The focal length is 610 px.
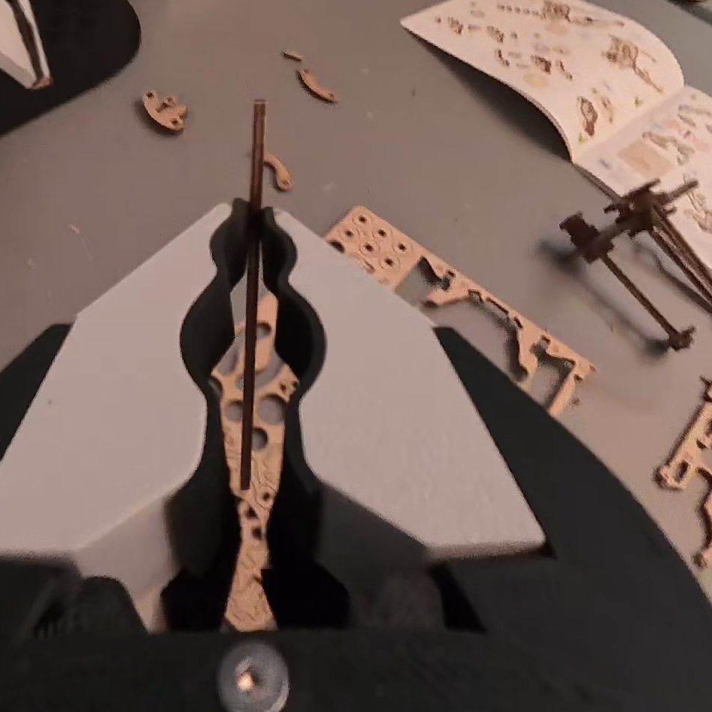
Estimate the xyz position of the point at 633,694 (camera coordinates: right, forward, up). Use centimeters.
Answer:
(2.3, 6.3, -2.8)

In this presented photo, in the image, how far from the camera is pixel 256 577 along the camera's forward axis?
0.22 meters

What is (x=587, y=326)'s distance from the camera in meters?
0.32

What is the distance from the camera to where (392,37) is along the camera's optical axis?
14.91 inches

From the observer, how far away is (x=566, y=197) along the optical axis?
1.161ft

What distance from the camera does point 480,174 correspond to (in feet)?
1.12

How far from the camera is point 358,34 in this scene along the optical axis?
37.1cm

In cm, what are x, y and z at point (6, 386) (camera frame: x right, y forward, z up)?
(-4.9, 7.9, -0.4)

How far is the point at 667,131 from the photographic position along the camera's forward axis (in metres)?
0.40

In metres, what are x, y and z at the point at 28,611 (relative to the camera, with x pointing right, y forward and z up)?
(-0.032, 0.059, -0.024)

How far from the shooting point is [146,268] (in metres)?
0.10

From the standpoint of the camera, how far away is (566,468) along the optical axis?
80mm
